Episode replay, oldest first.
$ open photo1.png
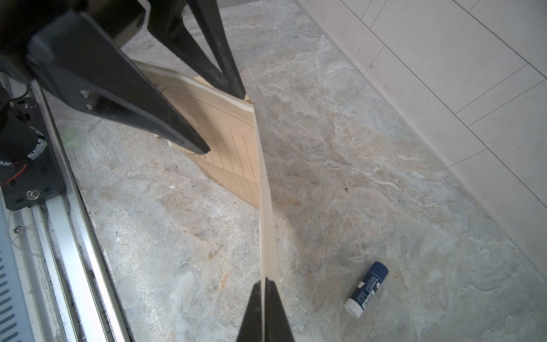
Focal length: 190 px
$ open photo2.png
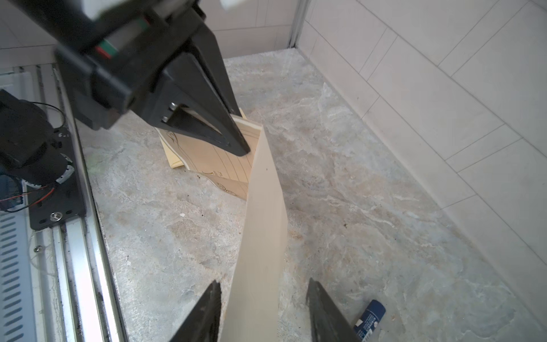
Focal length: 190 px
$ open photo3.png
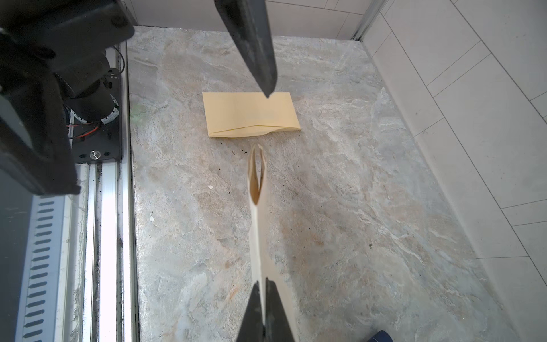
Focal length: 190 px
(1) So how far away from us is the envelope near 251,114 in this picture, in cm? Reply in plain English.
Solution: 45.1 cm or so.
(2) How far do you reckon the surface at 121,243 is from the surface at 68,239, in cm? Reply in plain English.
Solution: It comes to 7.1 cm.
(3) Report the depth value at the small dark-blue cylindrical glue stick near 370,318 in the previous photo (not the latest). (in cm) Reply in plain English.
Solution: It's roughly 33.5 cm from the lens.
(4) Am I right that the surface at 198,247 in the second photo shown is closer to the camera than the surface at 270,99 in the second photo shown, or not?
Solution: yes
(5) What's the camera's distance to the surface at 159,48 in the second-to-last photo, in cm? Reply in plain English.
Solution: The camera is 9.8 cm from the surface at 159,48 in the second-to-last photo.
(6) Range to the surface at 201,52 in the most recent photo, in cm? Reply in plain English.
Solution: 48.3 cm from the camera.
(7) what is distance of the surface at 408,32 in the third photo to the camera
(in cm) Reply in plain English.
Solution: It's 56.1 cm away.
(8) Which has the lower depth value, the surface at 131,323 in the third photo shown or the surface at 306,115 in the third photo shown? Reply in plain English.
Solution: The surface at 131,323 in the third photo shown, I think.
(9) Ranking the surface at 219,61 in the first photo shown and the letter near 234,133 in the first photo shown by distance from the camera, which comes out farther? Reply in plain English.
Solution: The farther one is the letter near 234,133 in the first photo shown.
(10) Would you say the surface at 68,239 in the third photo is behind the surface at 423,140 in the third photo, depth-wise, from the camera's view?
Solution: no
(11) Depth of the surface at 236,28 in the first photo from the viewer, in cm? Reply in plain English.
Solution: Estimated at 53.8 cm.
